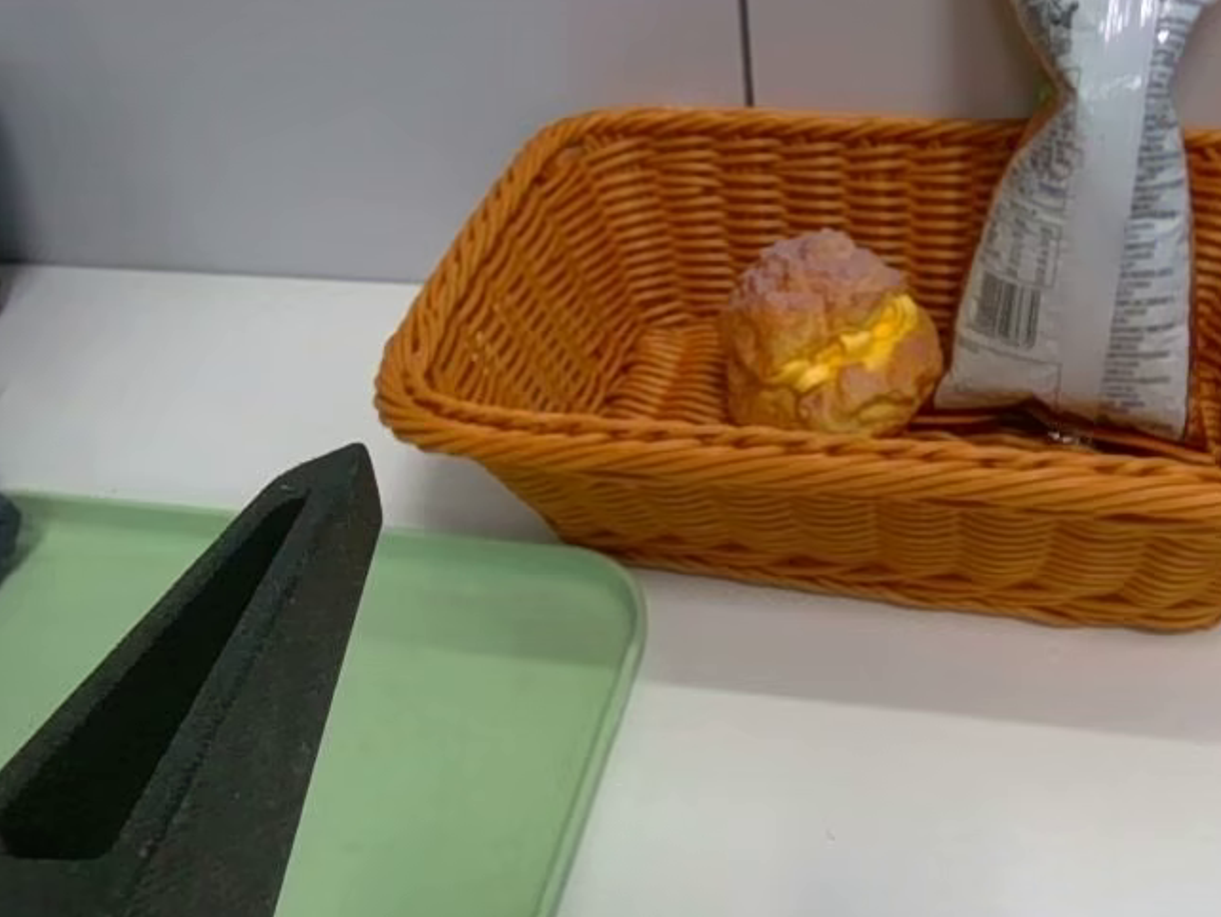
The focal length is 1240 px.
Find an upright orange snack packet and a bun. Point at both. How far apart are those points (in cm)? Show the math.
Upright orange snack packet: pixel (1092, 246), depth ≈ 38.0 cm
Bun: pixel (832, 360), depth ≈ 41.5 cm
Difference across the image ≈ 8.3 cm
Depth difference = 41.5 − 38.0 = 3.5 cm
Straight-line distance = √(difference across the image² + depth difference²) = √(8.3² + 3.5²) = 9.0 cm
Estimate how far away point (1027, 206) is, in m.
0.387
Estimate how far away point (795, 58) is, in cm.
45.1
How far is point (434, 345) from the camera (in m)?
0.377
